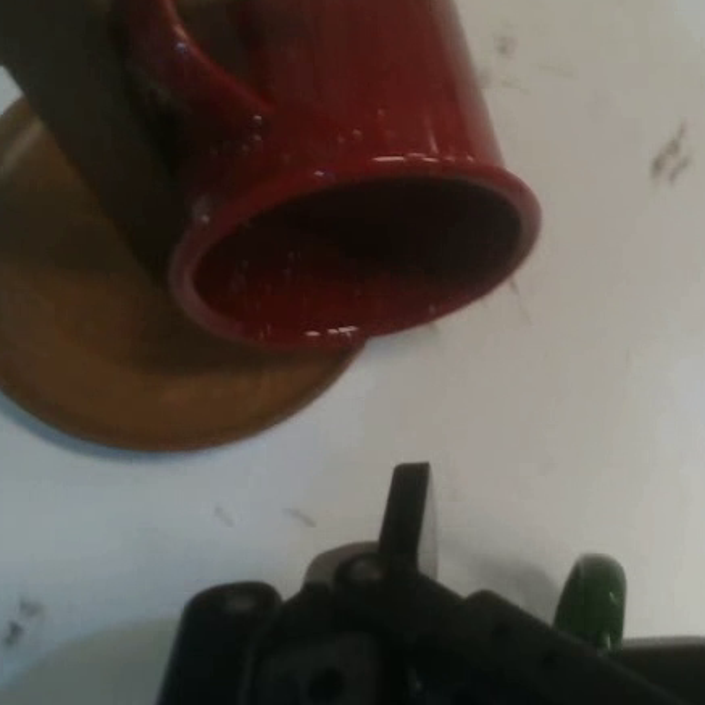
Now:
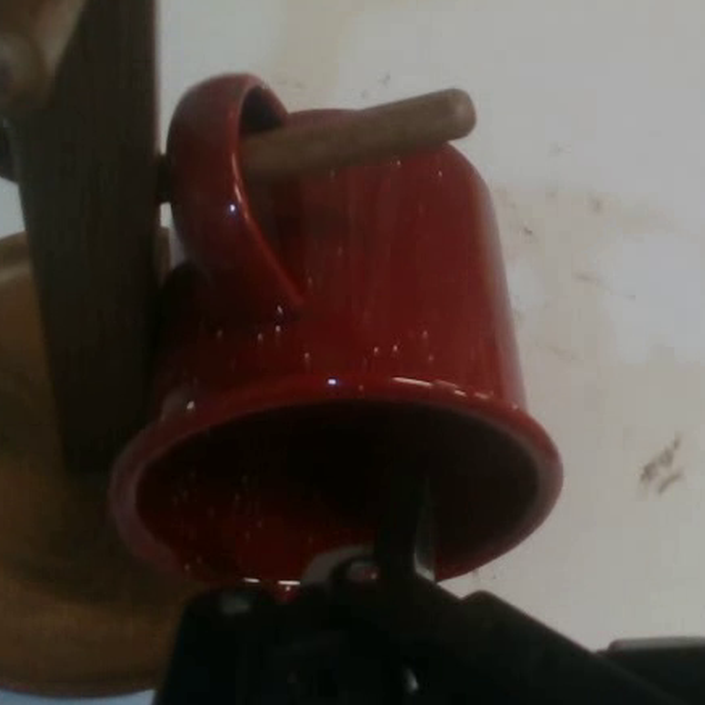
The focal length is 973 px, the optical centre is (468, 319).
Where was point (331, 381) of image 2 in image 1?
[317, 173]
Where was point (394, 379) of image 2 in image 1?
[371, 160]
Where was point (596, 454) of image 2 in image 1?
[605, 159]
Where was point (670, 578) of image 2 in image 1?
[687, 254]
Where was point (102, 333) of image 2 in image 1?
[131, 162]
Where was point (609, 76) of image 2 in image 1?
out of view
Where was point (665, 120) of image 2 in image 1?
out of view
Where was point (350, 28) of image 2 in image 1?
out of view
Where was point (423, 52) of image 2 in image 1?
out of view
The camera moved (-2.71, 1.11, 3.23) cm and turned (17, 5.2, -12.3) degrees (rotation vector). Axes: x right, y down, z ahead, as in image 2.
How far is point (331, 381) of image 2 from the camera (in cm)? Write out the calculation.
Same point in image 1: (317, 173)
Lens distortion: small
With the camera's turn undone = (317, 173) rotated by (-17, -5.2, 12.3) degrees = (230, 423)
Disparity in x = 230 - 331 = -101 px
Pixels from centre = 230 - 468 = -238 px
Depth = (focal length · move right - pixels from centre · move ahead) / disparity = (973 · (-2.71) - (-238) · 3.23) / (-101) = (-2636.83 - (-768.74)) / (-101) = -1868.09 / (-101) = 18.5 cm
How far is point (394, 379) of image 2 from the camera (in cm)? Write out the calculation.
Same point in image 1: (371, 160)
Lens distortion: small
With the camera's turn undone = (371, 160) rotated by (-17, -5.2, 12.3) degrees = (287, 422)
Disparity in x = 287 - 394 = -107 px
Pixels from centre = 287 - 468 = -181 px
Depth = (focal length · move right - pixels from centre · move ahead) / disparity = (973 · (-2.71) - (-181) · 3.23) / (-107) = (-2636.83 - (-584.63)) / (-107) = -2052.2 / (-107) = 19.2 cm
